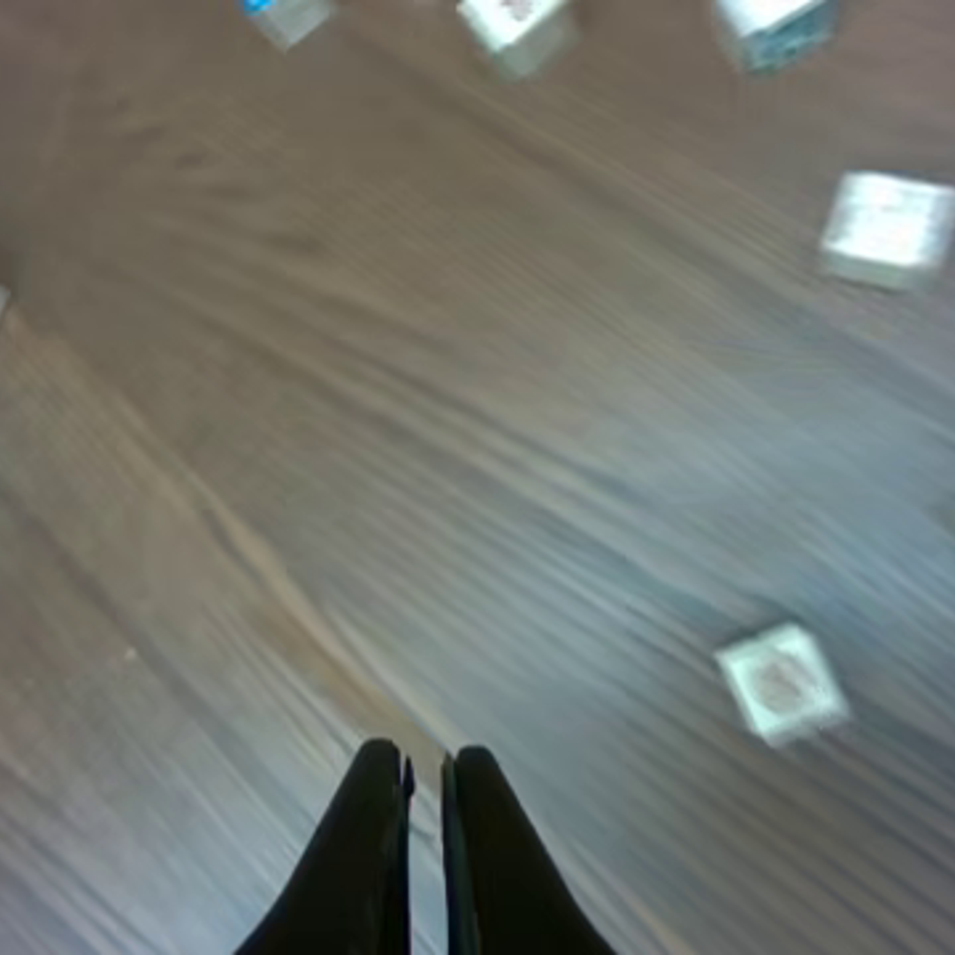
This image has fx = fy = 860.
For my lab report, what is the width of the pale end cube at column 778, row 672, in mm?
30
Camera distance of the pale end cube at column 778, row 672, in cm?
28.5
